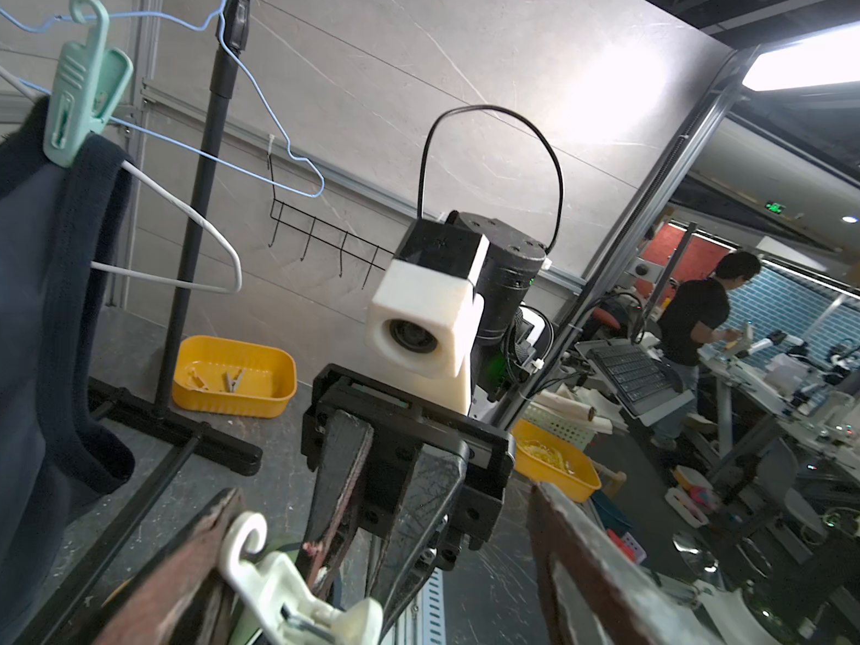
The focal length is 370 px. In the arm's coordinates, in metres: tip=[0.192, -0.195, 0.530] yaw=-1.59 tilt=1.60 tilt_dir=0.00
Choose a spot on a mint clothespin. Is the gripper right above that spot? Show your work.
Mint clothespin: pixel (93, 73)
Spot straight below the gripper: (335, 616)
Error right in the image ≈ -0.159 m
Error up in the image ≈ 0.125 m
Image right, in the arm's axes = (cos(yaw), sin(yaw)) = (cos(-1.59), sin(-1.59)) = (-0.019, -1.000)
Image up, in the arm's axes = (-sin(yaw), cos(yaw)) = (1.000, -0.019)
Move = error right * image right + error up * image up = -0.159 * (-0.019, -1.000) + 0.125 * (1.000, -0.019) = (0.128, 0.157) m
Goal = tip + move = (0.192, -0.195) + (0.128, 0.157) = (0.320, -0.038) m
Length of the move = sqrt(0.128^2 + 0.157^2) = 0.203 m
Lined up (within 0.02 m)? 0.203 >= 0.02, so no
